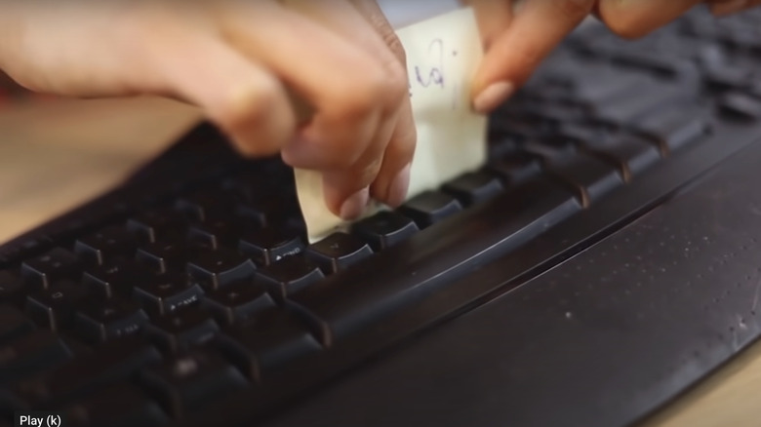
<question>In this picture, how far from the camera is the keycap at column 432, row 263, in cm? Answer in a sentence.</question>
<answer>The keycap at column 432, row 263 lies at roughly 42.6 centimetres from the camera.</answer>
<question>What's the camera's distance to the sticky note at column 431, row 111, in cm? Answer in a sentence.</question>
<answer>Along the camera's viewing axis, the sticky note at column 431, row 111 is 48.3 centimetres out.</answer>
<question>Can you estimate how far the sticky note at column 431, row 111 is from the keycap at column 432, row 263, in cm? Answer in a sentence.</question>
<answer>The distance from the keycap at column 432, row 263 to the sticky note at column 431, row 111 is 7.7 centimetres.</answer>
